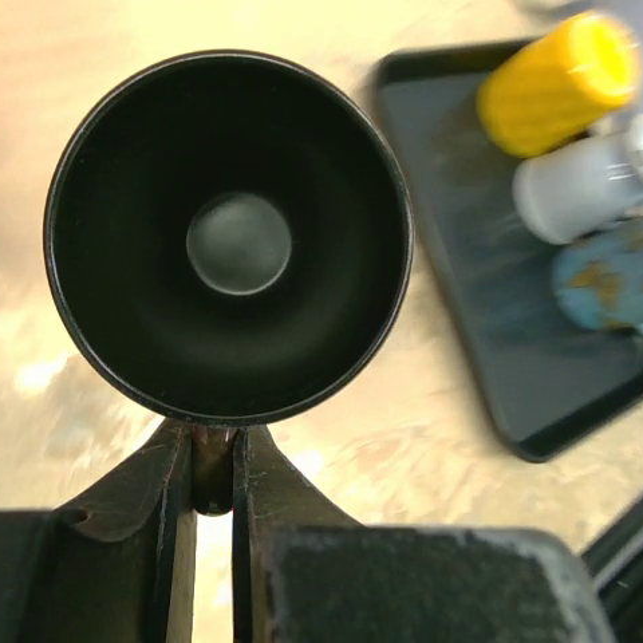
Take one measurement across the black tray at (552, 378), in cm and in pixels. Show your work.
Actual size ~ 34.2 cm
Edges: (448, 49), (596, 427)
Apparent size = sqrt((596 - 448)**2 + (427 - 49)**2) = 406 px
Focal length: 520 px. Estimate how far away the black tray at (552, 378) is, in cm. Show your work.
Depth = focal length * actual size / apparent size = 520 * 34.2 / 406 = 43.8 cm
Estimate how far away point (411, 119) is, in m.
0.44
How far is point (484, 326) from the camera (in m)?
0.43
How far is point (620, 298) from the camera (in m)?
0.42
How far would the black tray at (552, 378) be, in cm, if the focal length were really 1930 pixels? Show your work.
Depth = focal length * actual size / apparent size = 1930 * 34.2 / 406 = 162.6 cm
